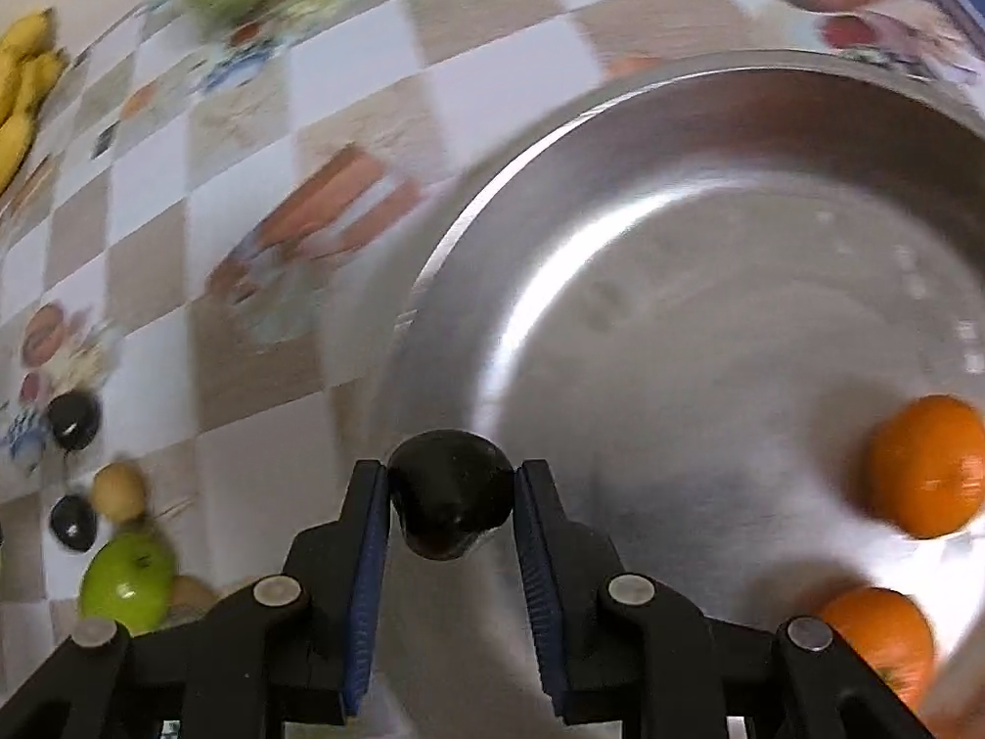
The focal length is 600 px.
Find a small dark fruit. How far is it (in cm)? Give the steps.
Pixel: (449, 492)
Edge pixels: (434, 430), (473, 545)
Apparent size = sqrt((473 - 434)^2 + (545 - 430)^2) = 121 px
Physical size ≈ 2.5 cm
Depth = focal length * physical size / apparent size = 600 * 2.5 / 121 = 12.4 cm
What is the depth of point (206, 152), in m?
0.280
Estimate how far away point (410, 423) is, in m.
0.168
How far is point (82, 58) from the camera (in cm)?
41.5
